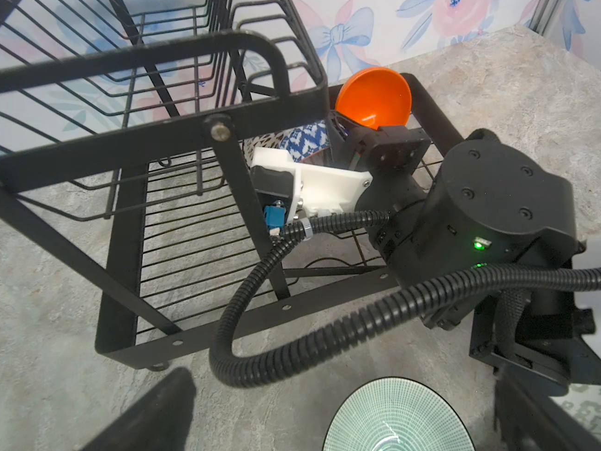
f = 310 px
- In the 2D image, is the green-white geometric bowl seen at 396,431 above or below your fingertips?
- The green-white geometric bowl seen at 396,431 appears below the fingertips in the 2D image.
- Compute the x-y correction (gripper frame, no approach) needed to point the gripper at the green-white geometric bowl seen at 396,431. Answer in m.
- Shift 0.048 m to the right and 0.201 m down.
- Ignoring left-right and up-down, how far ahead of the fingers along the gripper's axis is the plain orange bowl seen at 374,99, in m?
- I'd say 0.391 m.
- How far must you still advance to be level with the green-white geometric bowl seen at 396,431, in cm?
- About 9.8 cm along the axis.
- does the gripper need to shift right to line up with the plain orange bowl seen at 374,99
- yes
